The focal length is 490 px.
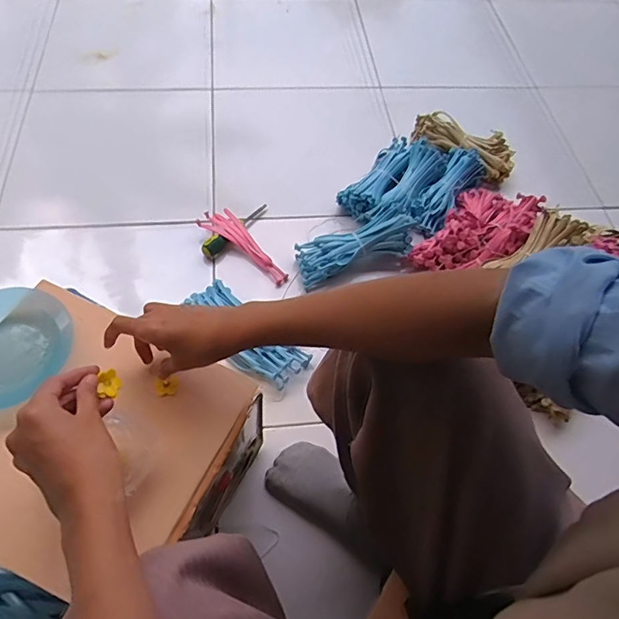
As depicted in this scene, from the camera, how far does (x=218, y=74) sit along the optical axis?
1.432 meters

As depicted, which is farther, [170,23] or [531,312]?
[170,23]

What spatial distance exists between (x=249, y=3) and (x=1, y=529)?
4.213 ft

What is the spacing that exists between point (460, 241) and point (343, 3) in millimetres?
808

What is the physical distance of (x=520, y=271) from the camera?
0.913ft

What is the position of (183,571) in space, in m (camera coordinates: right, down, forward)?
(-0.085, 0.176, 0.327)

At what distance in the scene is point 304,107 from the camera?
1139mm

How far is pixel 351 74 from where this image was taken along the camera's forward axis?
1.329 meters

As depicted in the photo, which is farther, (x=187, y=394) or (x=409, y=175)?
(x=409, y=175)

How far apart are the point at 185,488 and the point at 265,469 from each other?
0.262 m

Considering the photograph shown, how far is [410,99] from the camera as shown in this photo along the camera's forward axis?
1.127 metres

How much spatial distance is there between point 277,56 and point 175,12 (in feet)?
0.944

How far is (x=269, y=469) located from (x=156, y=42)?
119.3 cm

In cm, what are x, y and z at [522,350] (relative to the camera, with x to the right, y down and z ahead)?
(12.0, 2.3, 27.8)

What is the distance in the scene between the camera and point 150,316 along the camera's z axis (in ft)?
1.414

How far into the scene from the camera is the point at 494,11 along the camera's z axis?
4.267 feet

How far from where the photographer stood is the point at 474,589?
413 millimetres

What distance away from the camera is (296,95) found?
1.119 metres

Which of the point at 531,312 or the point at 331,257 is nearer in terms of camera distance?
the point at 531,312

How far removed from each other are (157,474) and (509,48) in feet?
4.924

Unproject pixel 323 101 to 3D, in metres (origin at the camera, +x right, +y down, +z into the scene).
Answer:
(0.032, -0.473, 1.097)

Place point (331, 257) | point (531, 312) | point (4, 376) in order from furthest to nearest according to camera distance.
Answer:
point (331, 257) > point (4, 376) > point (531, 312)

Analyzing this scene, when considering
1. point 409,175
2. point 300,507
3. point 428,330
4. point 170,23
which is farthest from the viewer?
point 170,23
